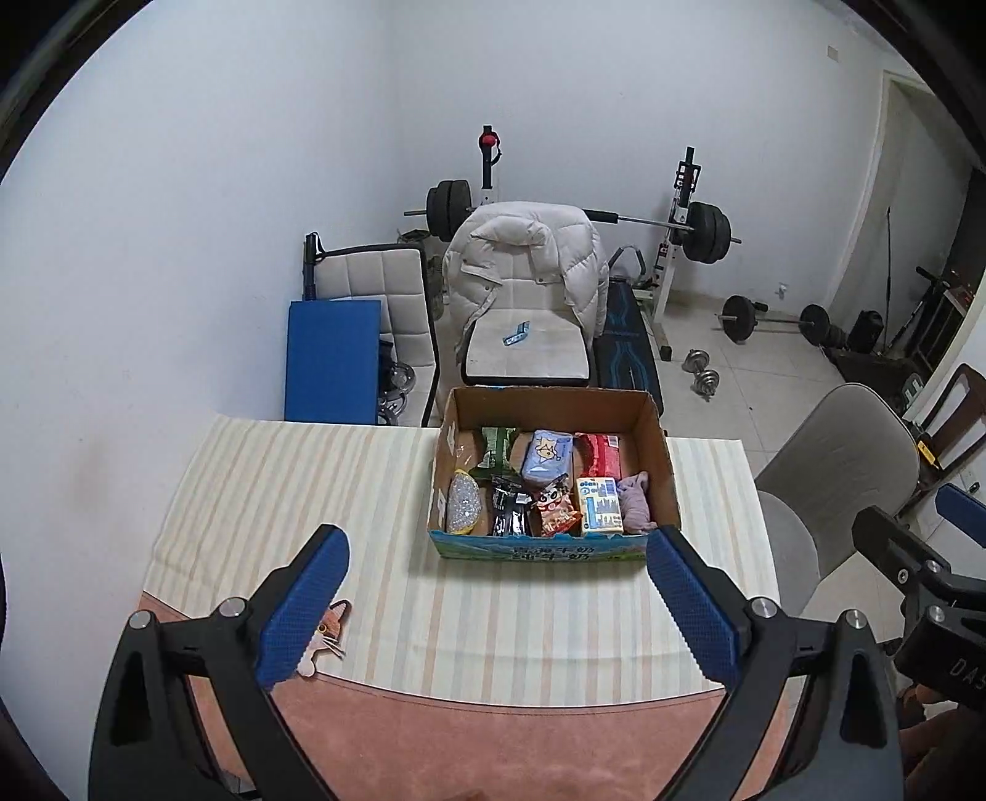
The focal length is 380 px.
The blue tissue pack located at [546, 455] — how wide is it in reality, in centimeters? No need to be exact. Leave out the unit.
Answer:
7
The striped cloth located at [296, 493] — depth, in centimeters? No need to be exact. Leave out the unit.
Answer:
60
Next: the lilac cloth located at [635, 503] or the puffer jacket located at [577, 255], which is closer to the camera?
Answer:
lilac cloth
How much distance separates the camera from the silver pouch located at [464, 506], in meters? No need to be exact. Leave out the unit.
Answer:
0.54
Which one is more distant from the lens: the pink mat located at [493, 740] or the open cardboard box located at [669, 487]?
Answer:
open cardboard box
